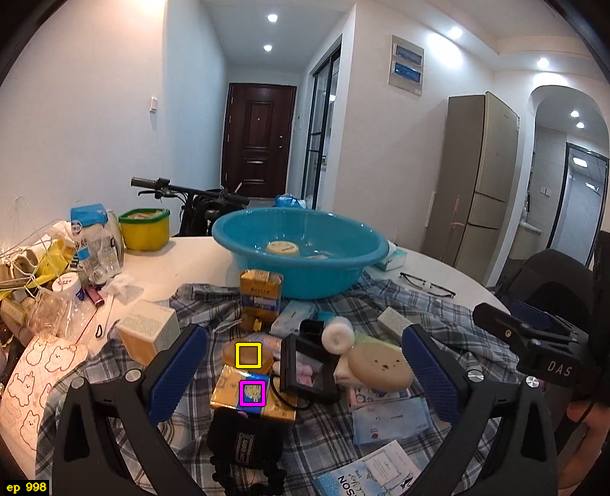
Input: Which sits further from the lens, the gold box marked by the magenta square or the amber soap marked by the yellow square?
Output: The amber soap
